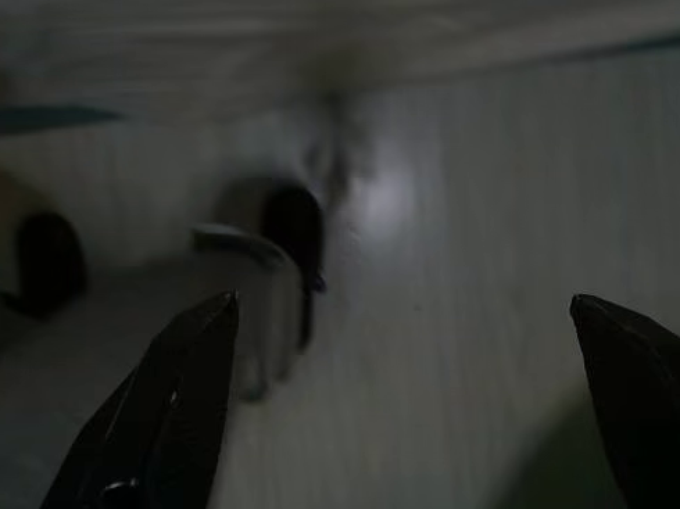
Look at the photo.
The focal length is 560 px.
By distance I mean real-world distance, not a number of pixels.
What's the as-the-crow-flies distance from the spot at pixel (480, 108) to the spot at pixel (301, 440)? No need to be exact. 44 cm.
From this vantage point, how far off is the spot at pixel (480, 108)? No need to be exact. 61 cm.
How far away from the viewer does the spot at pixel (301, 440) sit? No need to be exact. 69 cm.
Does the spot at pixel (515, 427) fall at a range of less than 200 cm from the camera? Yes.
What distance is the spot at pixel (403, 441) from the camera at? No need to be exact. 68 cm.
